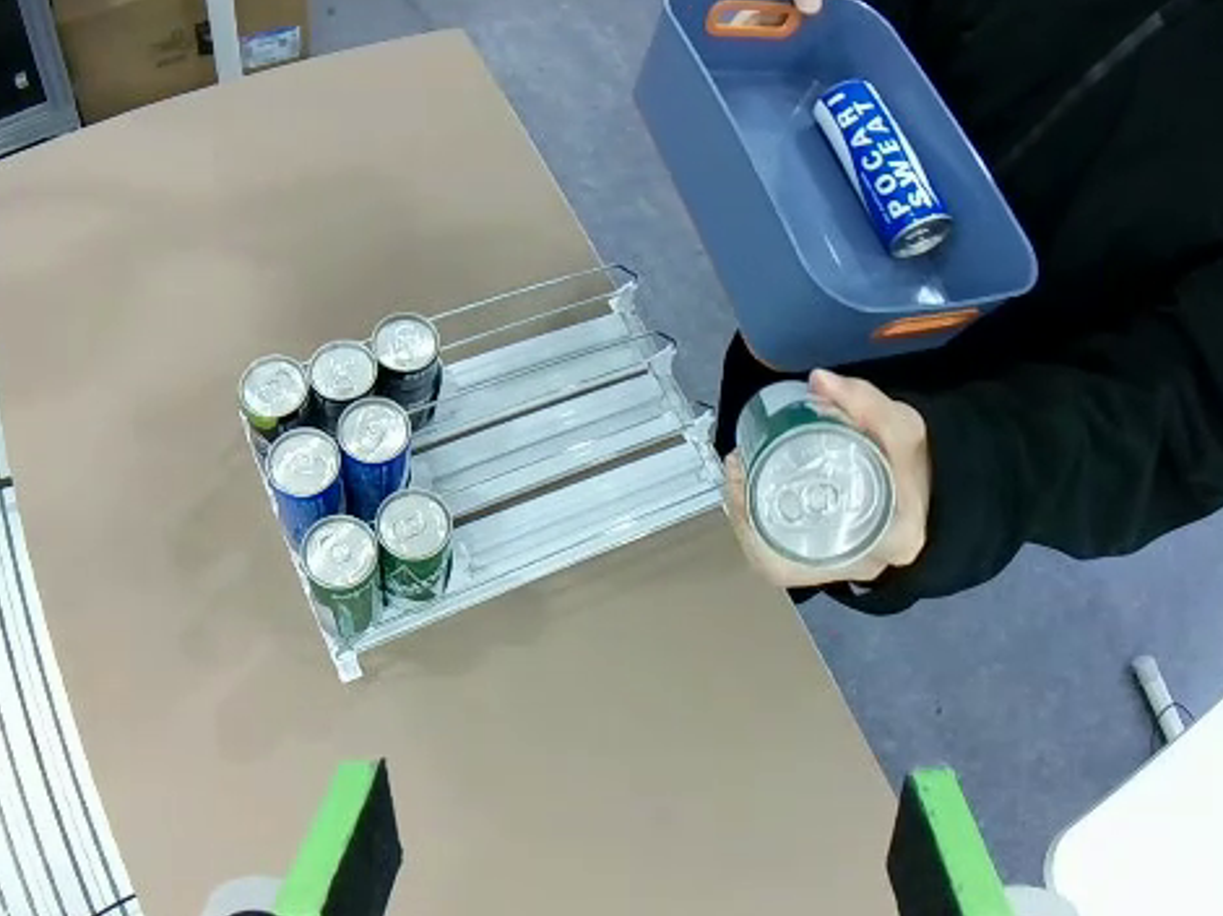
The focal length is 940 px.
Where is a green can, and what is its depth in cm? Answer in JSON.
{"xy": [336, 550], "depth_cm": 59.8}
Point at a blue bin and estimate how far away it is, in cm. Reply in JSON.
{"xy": [737, 68], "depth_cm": 63.6}
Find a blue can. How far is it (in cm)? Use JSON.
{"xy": [880, 165], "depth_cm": 60.2}
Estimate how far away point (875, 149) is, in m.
0.604
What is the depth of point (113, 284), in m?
0.787
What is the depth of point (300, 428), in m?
0.622
